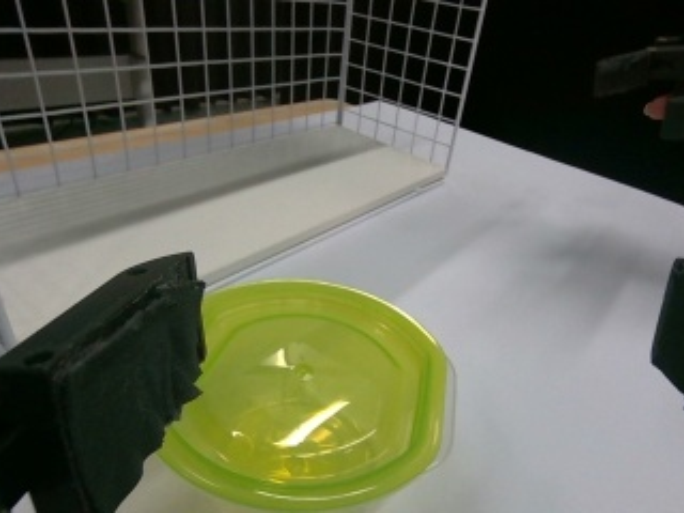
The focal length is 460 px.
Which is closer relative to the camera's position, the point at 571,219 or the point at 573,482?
the point at 573,482

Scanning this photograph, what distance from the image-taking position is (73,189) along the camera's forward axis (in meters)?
0.35

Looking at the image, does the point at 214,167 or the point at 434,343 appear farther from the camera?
the point at 214,167

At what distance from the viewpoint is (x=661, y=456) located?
0.715ft

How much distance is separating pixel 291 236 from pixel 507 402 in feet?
0.59

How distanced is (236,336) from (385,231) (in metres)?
0.22

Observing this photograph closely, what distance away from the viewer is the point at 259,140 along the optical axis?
1.576ft

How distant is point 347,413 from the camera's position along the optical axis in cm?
15.7

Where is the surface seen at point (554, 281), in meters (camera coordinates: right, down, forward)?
(0.165, 0.019, 0.346)

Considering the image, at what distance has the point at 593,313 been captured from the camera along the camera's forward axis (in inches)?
12.41

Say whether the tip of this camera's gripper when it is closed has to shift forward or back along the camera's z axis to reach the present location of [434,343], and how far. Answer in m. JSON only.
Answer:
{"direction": "forward", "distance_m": 0.070}

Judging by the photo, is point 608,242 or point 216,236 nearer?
point 216,236

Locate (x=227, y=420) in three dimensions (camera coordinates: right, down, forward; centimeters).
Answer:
(-3.6, 5.2, 15.1)

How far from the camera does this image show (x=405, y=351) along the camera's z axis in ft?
0.59

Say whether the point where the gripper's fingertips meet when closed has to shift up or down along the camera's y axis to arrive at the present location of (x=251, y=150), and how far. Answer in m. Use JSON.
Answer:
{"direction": "up", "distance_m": 0.109}

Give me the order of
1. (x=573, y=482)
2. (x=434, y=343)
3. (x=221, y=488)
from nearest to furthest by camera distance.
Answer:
(x=221, y=488), (x=434, y=343), (x=573, y=482)

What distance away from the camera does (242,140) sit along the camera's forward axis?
1.558 ft

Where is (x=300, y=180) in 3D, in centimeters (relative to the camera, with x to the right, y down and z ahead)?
(-3.5, -6.7, 41.0)

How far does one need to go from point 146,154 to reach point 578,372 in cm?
37.9

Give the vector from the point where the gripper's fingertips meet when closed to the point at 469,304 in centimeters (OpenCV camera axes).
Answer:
(6.6, 2.6, 19.9)

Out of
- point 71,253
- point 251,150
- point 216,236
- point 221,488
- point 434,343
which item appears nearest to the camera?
point 221,488

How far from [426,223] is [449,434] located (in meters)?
0.22

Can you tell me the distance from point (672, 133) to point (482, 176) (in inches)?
10.52

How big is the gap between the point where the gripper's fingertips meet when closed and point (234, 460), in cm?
8.1

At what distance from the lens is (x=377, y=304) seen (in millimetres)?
199

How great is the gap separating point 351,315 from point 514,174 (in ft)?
1.35

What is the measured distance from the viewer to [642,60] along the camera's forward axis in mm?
305
